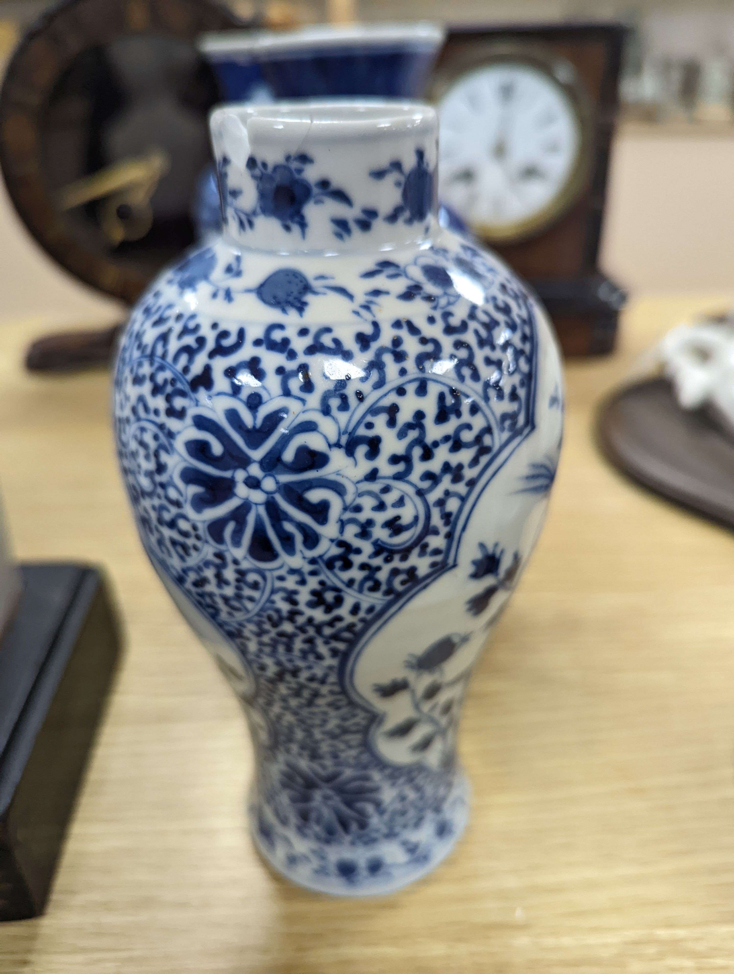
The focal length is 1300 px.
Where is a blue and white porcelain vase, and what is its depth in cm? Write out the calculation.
Pixel: (343, 474)
Endpoints: (320, 106), (361, 889)
Span in the image = √((361 − 320)² + (889 − 106)²) = 784 px
True span ≈ 22.9 cm
Depth = focal length × true span ÷ span in the image = 1300 × 22.9 ÷ 784 = 38.0 cm
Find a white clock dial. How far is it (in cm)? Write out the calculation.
Pixel: (507, 146)
Endpoints: (493, 234), (521, 62)
Span in the image = √((521 − 493)² + (234 − 62)²) = 174 px
True span ≈ 10.1 cm
Depth = focal length × true span ÷ span in the image = 1300 × 10.1 ÷ 174 = 75.5 cm
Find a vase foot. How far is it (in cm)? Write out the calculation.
Pixel: (361, 858)
Endpoints: (267, 862), (458, 839)
Span in the image = √((458 − 267)² + (862 − 839)²) = 192 px
True span ≈ 6.7 cm
Depth = focal length × true span ÷ span in the image = 1300 × 6.7 ÷ 192 = 45.4 cm
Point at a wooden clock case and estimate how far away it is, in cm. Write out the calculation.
Pixel: (584, 218)
Endpoints: (549, 25), (587, 353)
Span in the image = √((587 − 549)² + (353 − 25)²) = 330 px
True span ≈ 19.9 cm
Depth = focal length × true span ÷ span in the image = 1300 × 19.9 ÷ 330 = 78.4 cm
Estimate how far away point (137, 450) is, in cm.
38.2
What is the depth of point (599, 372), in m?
0.788
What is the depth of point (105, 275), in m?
0.761
